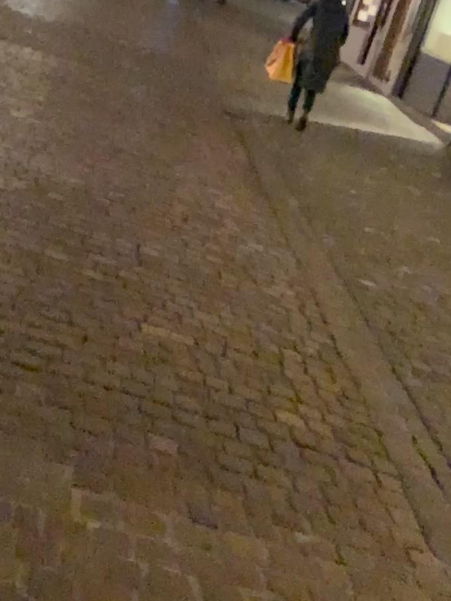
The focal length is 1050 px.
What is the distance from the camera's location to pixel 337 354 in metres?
4.33

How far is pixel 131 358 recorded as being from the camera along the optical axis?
350 cm

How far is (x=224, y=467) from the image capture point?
2.99 metres

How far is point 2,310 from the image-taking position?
3.50 metres

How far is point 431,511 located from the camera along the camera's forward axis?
10.5ft

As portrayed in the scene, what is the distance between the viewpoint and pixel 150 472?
9.17 ft
